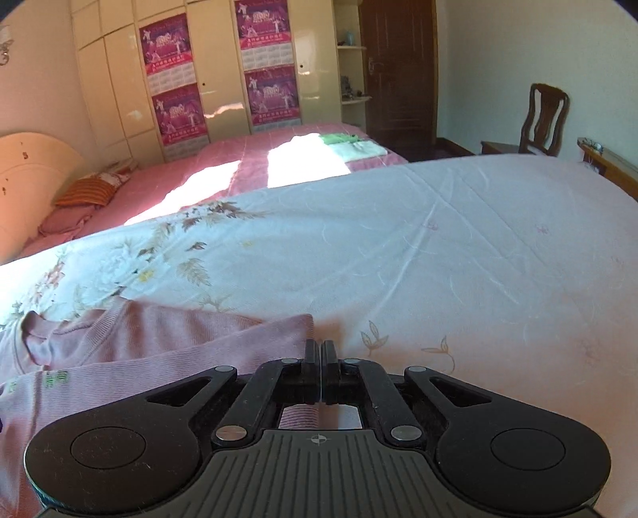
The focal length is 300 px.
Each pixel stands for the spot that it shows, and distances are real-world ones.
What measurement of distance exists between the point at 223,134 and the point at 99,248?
7.099ft

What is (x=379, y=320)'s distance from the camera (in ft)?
0.673

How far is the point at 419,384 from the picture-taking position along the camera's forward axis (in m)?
0.079

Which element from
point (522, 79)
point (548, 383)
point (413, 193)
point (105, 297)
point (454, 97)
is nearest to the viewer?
point (548, 383)

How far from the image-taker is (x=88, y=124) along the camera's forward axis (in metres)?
1.669

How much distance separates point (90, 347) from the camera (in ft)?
0.651

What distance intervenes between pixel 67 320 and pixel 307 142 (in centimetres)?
131.0

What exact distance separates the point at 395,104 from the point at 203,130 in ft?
6.258

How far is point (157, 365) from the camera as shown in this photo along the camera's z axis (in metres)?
0.184

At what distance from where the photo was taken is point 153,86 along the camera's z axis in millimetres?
1721

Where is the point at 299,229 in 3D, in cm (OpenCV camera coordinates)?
(-2.0, -4.6, 30.0)

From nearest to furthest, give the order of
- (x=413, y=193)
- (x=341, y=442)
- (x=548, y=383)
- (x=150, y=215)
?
(x=341, y=442), (x=548, y=383), (x=413, y=193), (x=150, y=215)

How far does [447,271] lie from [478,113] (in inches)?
114.85

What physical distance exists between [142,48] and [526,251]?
2.648 metres

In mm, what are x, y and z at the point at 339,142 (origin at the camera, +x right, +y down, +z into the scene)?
(90, -615, 1286)

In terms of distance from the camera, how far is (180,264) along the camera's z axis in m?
0.285

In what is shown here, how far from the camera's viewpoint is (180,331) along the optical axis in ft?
0.684

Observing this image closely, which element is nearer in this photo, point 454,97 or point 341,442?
point 341,442

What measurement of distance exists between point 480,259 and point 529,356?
4.03 inches

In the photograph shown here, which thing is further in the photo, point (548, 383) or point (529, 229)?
point (529, 229)

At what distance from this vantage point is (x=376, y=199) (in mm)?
331

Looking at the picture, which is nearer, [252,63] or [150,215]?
[150,215]

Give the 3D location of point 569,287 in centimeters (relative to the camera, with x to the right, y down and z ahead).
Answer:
(22.4, 1.1, 19.7)
